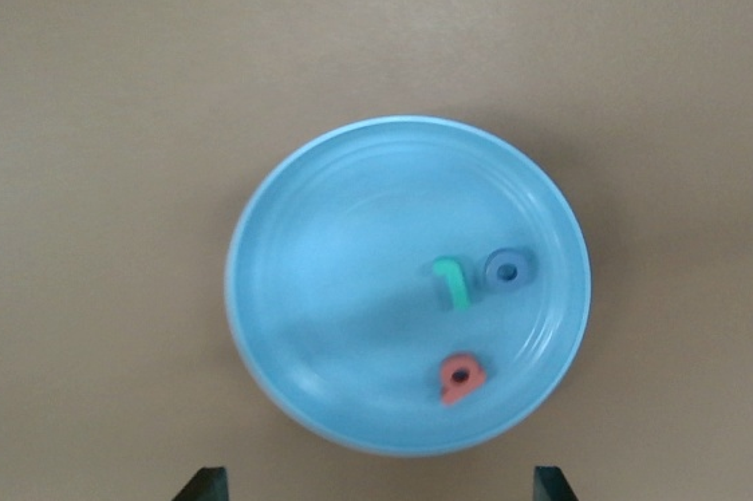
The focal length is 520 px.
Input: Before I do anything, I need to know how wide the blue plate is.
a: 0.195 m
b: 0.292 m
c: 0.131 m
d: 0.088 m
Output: a: 0.195 m
